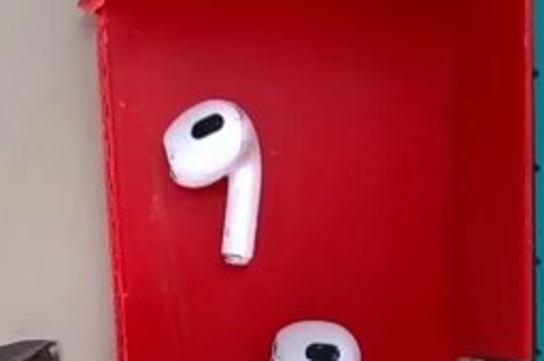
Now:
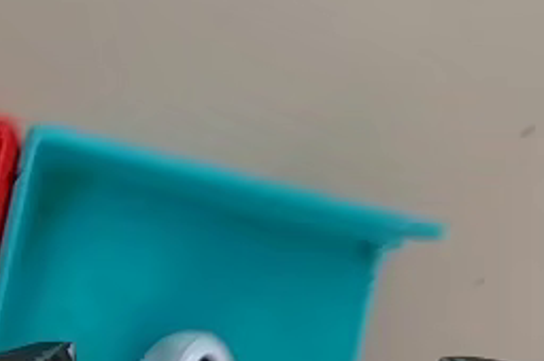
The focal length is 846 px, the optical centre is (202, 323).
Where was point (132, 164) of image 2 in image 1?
out of view
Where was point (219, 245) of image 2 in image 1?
out of view
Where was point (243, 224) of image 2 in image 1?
out of view
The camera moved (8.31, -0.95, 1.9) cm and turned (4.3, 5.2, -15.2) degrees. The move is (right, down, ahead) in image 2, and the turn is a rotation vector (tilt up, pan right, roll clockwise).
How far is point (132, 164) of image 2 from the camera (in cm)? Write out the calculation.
Same point in image 1: out of view, so can't triangulate
Estimated depth ≈ 14.8 cm
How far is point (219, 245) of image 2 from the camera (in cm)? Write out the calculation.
Same point in image 1: out of view, so can't triangulate
Estimated depth ≈ 16.1 cm
